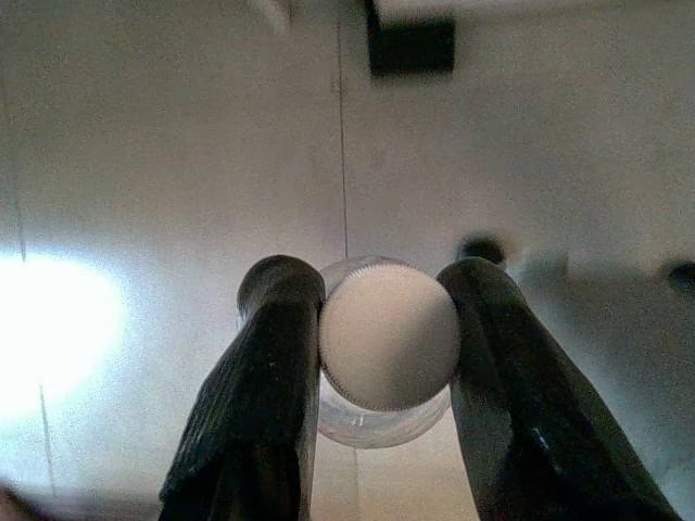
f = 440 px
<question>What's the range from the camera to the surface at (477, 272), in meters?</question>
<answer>0.089 m, roughly.</answer>
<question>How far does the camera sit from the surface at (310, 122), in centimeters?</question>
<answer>The depth is 64.3 cm.</answer>
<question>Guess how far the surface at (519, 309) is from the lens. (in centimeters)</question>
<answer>Depth: 7.6 cm.</answer>
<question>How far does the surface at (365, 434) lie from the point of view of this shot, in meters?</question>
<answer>It's about 0.112 m away.</answer>
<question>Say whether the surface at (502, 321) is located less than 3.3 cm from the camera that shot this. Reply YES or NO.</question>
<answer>NO</answer>
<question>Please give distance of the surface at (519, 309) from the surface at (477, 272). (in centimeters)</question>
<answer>Straight line: 1.5 cm.</answer>
